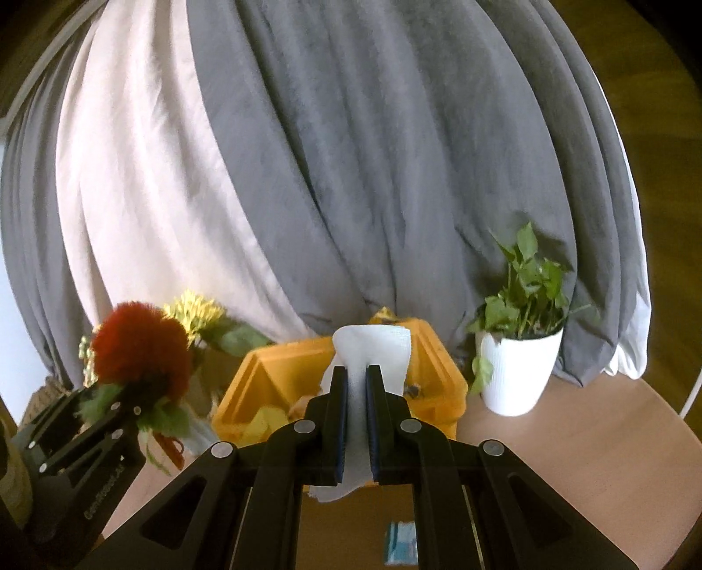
- Can you tell if point 295,390 is closer to the camera than point 142,359? Answer yes or no.
- No.
- Give a pixel on the orange bin, and its distance along the optical axis in centimetres.
- 271,377, 43.1 centimetres
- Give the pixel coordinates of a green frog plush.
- No green frog plush in this image.
- how far is point 522,222 from point 413,97 in real life
(in centimetres)
- 24.1 centimetres.
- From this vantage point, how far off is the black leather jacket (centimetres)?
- Not visible.
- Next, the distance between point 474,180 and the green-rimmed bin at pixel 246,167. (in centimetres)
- No green-rimmed bin in view.
- Point to the white potted plant.
- 518,368
